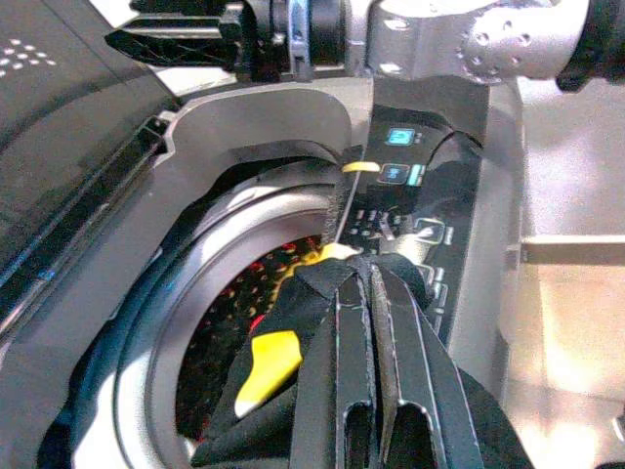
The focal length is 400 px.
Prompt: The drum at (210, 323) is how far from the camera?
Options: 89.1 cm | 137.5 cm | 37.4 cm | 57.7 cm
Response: 57.7 cm

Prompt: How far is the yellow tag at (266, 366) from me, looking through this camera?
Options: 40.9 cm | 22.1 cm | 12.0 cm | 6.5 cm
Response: 12.0 cm

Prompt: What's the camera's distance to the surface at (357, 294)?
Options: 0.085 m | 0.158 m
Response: 0.085 m

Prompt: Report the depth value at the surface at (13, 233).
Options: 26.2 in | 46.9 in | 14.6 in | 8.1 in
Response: 14.6 in

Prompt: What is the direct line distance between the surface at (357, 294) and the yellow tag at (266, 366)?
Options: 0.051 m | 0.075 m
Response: 0.051 m

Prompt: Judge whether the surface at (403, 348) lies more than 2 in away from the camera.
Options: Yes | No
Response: Yes

